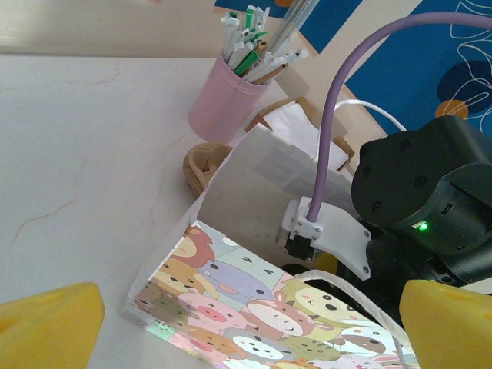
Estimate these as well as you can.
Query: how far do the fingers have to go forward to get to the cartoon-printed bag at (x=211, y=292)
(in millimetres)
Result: Looks like 103 mm.
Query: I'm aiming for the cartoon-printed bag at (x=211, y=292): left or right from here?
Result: Left, as far as I can tell.
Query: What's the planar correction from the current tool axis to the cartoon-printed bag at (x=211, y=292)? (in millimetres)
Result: It's 29 mm to the left and 103 mm down in the gripper's frame.
